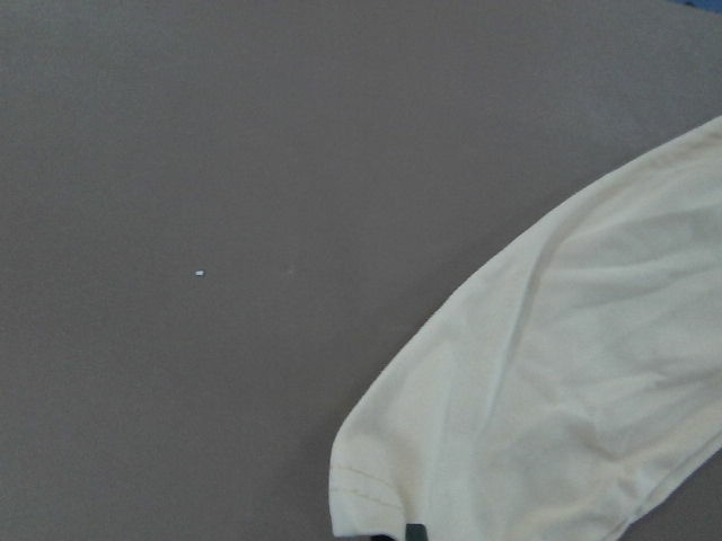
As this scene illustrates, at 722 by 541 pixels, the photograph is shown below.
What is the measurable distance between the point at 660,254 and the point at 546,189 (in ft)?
0.16

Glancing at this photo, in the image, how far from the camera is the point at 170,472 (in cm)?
17.9

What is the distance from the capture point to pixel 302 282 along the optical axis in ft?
0.64

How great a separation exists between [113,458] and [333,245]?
0.11 meters

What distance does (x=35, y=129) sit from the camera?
19.8cm

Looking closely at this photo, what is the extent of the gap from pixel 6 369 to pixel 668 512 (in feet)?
0.79

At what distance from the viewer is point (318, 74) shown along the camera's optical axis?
211 millimetres

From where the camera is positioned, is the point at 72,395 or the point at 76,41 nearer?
the point at 72,395

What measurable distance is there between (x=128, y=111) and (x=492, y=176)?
14.4 centimetres

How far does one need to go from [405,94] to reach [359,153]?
1.27 inches

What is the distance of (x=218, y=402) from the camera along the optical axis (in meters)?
0.18

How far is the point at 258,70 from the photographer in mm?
209

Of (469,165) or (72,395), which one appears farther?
(469,165)

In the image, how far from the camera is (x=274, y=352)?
7.44 inches

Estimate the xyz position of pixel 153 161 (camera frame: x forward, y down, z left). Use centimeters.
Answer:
(19.9, -4.2, 7.9)

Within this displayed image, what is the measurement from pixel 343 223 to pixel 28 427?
13.0cm

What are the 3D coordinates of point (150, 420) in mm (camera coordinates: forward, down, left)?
(181, 51, 73)

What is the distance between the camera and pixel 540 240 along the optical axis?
198 mm

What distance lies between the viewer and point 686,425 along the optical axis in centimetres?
19.3

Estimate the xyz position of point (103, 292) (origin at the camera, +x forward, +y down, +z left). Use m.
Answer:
(0.188, 0.007, 0.093)
